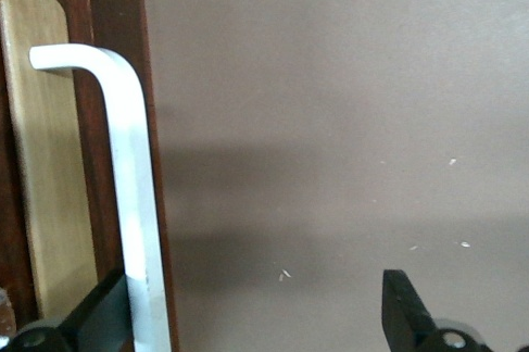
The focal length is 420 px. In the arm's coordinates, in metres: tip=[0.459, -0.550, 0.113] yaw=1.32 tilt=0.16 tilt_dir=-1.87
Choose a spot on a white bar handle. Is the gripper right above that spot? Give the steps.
White bar handle: pixel (136, 196)
Going straight down, the gripper lands at: (299, 211)
Error right in the picture ≈ -0.030 m
Error up in the picture ≈ 0.046 m
Picture right, in the arm's axes = (cos(yaw), sin(yaw)) = (cos(1.32), sin(1.32)) = (0.248, 0.969)
Picture up, in the arm's axes = (-sin(yaw), cos(yaw)) = (-0.969, 0.248)
Move = error right × picture right + error up × picture up = -0.030 × (0.248, 0.969) + 0.046 × (-0.969, 0.248) = (-0.052, -0.018) m
Goal = tip + move = (0.459, -0.550) + (-0.052, -0.018) = (0.407, -0.568) m
Length of the move = √((-0.052)² + (-0.018)²) = 0.055 m
Lined up (within 0.02 m)? 0.055 ≥ 0.02, so no
